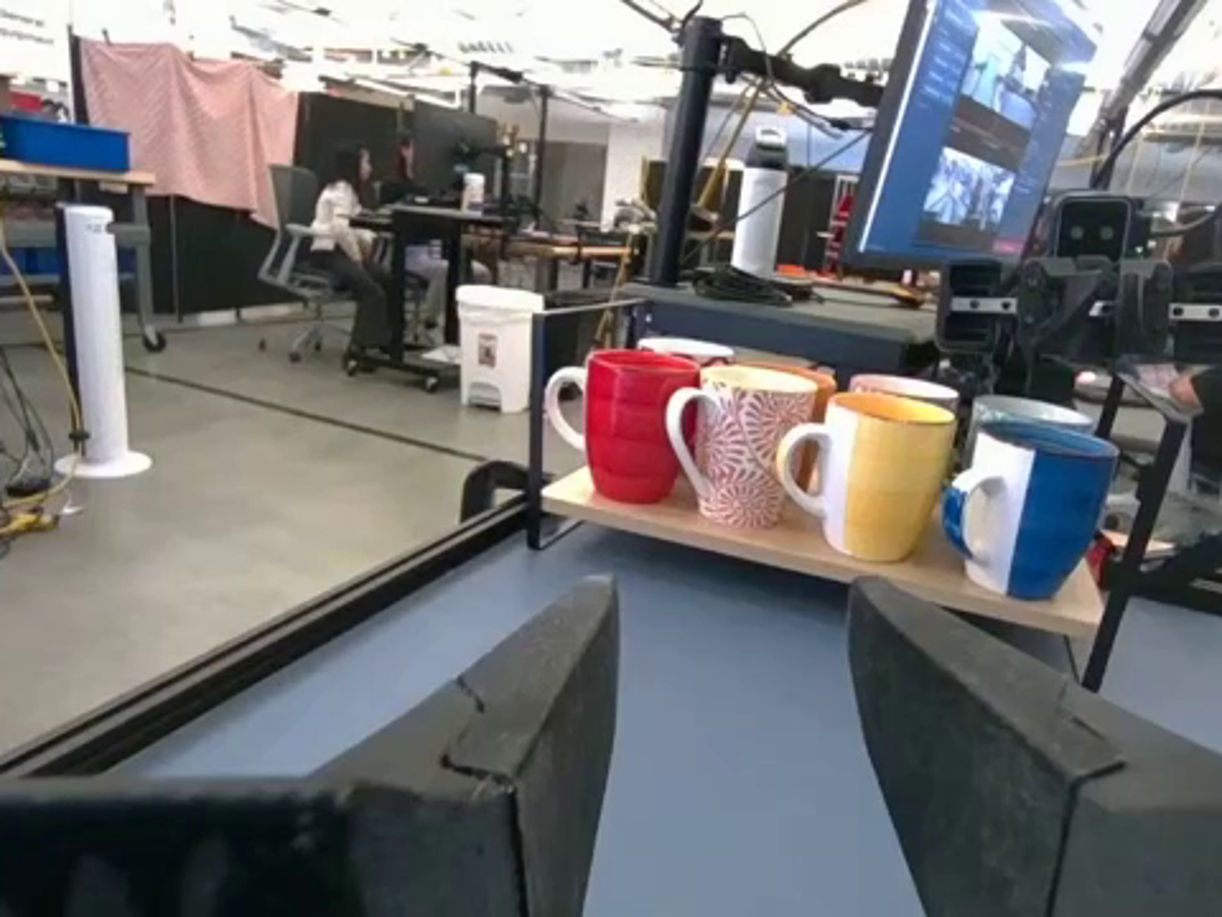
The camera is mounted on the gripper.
Which direction, left or right in the image, do you nudge the red-patterned mug @ (759,398) to move it farther from the white handle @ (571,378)? Right
Put a dot at the midpoint of the red-patterned mug @ (759,398) and the white handle: is the red-patterned mug @ (759,398) to the dot's left or right? Right
If a divider is placed between the red mug @ (630,380) and the blue mug @ (1024,500), on which side of it in the image does the blue mug @ (1024,500) end up, right or left? Right
If objects are stored in an array ordered by image column, with index 0 at the left, which gets the last index: the red mug @ (630,380) or the blue mug @ (1024,500)? The blue mug
